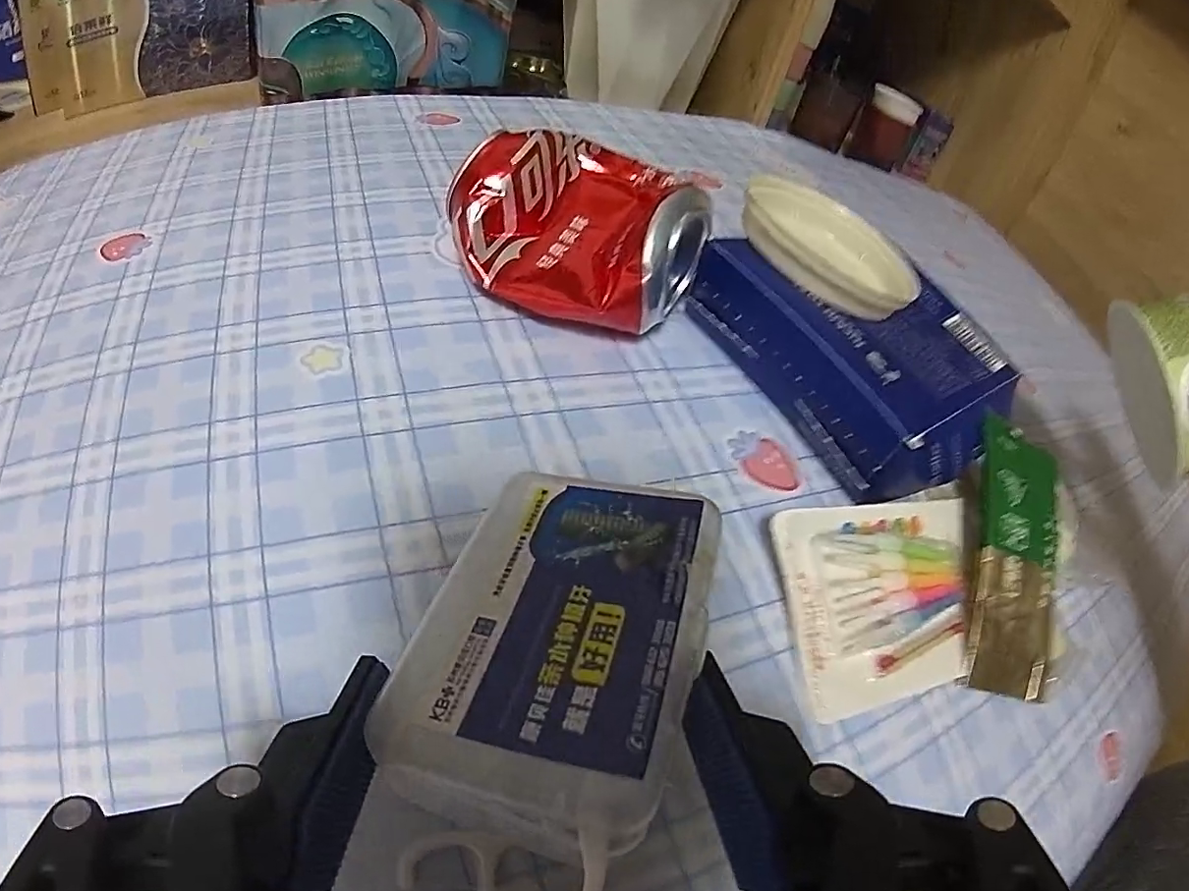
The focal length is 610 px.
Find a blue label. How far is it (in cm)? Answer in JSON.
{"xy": [571, 686], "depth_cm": 10.0}
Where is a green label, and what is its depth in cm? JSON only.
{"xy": [1018, 473], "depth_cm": 19.0}
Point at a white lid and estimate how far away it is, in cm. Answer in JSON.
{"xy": [898, 105], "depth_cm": 49.4}
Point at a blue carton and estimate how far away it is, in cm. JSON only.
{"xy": [892, 397], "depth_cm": 18.3}
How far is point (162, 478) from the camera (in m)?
0.17
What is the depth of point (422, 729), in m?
0.10
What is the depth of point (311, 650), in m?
0.15
